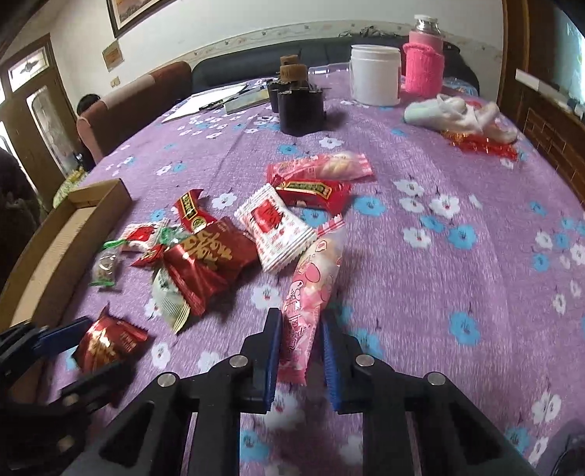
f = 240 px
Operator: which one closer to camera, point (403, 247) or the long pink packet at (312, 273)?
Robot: the long pink packet at (312, 273)
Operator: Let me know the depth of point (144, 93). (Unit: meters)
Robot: approximately 1.121 meters
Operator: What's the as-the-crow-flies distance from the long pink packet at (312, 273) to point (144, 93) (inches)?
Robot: approximately 66.9 inches
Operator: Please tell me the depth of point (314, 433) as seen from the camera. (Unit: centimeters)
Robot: approximately 8.7 centimeters
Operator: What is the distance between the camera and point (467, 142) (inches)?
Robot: approximately 8.3 inches
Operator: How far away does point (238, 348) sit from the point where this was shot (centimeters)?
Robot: approximately 12.4 centimeters
